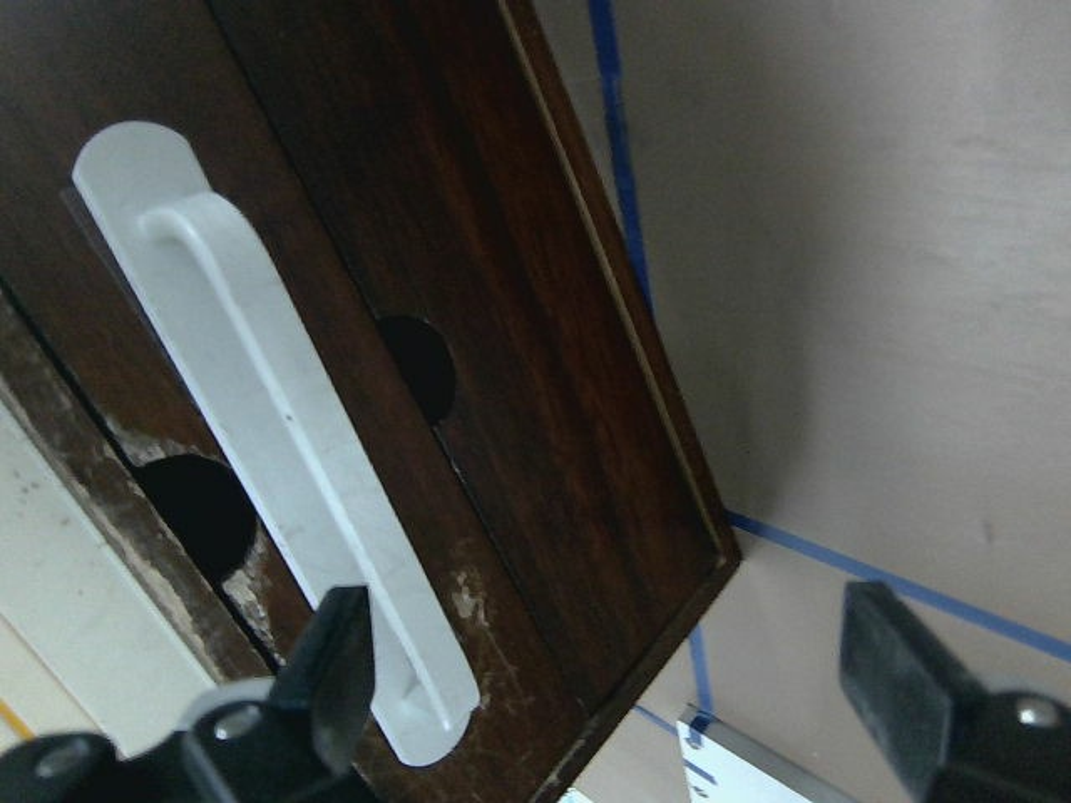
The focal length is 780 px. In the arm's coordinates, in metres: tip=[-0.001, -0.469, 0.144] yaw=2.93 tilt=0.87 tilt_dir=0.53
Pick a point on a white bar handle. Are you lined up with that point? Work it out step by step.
White bar handle: at (268, 419)
Spot straight below the gripper: (910, 271)
Offset right in the image ≈ -0.094 m
Offset up in the image ≈ 0.002 m
Image right, in the arm's axes = (cos(yaw), sin(yaw)) = (cos(2.93), sin(2.93)) = (-0.978, 0.210)
Image up, in the arm's axes = (-sin(yaw), cos(yaw)) = (-0.210, -0.978)
Move = offset right · image right + offset up · image up = -0.094 · (-0.978, 0.210) + 0.002 · (-0.210, -0.978) = (0.092, -0.022) m
Goal = tip + move = (-0.001, -0.469) + (0.092, -0.022) = (0.091, -0.491) m
Length of the move = √(0.092² + (-0.022)²) = 0.095 m
Lined up (within 0.02 m)? 0.095 ≥ 0.02, so no
